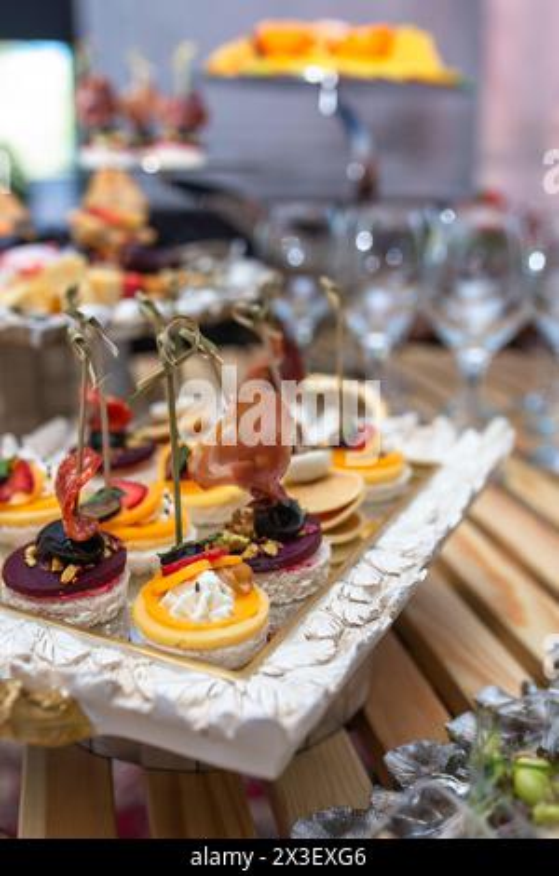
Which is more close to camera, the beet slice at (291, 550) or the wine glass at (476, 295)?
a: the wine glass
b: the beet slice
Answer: b
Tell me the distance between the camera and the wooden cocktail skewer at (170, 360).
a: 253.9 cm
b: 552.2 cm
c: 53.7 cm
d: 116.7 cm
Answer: c
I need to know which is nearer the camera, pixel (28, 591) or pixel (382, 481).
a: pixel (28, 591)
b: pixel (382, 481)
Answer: a
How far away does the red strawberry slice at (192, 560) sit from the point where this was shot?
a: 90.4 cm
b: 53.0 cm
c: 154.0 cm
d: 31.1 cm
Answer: b
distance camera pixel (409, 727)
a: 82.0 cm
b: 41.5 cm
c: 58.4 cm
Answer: c
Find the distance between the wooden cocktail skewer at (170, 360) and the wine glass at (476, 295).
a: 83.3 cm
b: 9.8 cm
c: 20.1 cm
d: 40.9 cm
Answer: d
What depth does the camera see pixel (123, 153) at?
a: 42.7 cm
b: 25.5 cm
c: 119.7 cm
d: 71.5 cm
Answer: c
